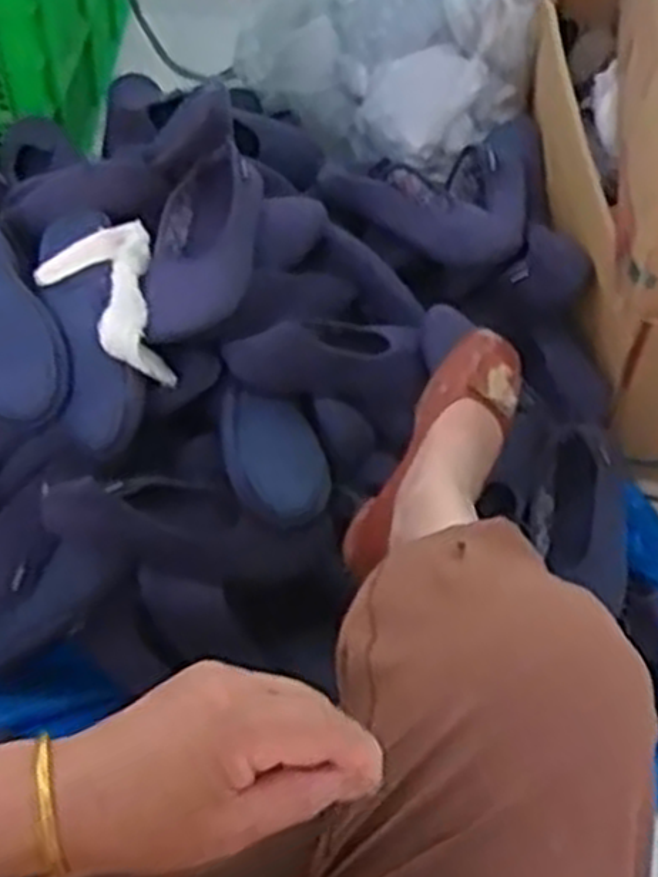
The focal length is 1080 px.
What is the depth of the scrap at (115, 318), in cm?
99.2
